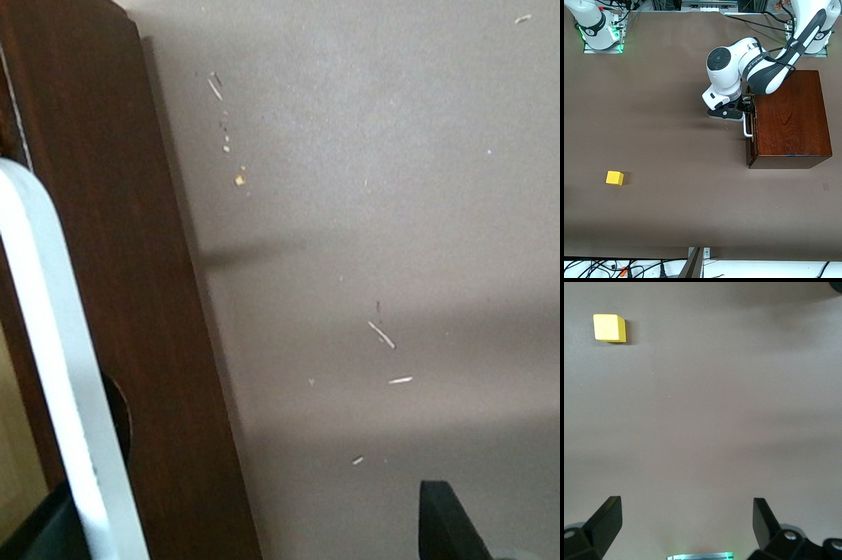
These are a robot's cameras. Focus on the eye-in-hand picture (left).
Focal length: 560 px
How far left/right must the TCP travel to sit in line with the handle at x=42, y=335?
left 4.6 centimetres
